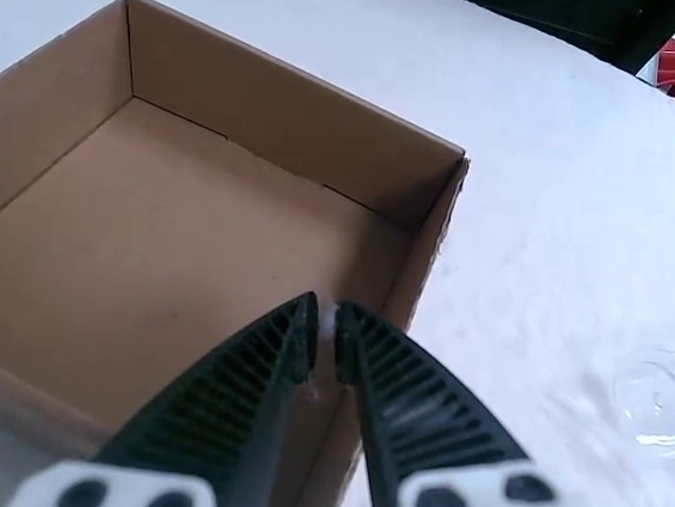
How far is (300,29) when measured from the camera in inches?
14.30

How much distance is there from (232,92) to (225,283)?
0.088 metres

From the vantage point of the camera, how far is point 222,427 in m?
0.092

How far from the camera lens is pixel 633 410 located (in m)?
0.233

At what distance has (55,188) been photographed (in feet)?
0.768

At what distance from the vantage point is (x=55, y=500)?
7.2 cm

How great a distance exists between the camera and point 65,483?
0.245 feet

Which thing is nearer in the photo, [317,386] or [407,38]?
[317,386]

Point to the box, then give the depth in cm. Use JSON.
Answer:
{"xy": [282, 102], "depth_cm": 23.9}

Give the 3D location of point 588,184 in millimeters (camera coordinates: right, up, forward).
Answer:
(154, 42, 328)

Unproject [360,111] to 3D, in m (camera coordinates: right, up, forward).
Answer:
(0.009, 0.059, 0.224)

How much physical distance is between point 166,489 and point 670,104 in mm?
466

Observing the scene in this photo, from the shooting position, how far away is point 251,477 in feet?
0.297

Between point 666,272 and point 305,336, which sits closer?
point 305,336

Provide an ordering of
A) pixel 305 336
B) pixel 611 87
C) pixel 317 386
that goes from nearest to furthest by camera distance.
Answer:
pixel 305 336 → pixel 317 386 → pixel 611 87

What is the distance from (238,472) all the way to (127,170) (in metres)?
0.197

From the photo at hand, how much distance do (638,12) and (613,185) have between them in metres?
0.252

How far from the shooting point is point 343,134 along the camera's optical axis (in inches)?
9.34
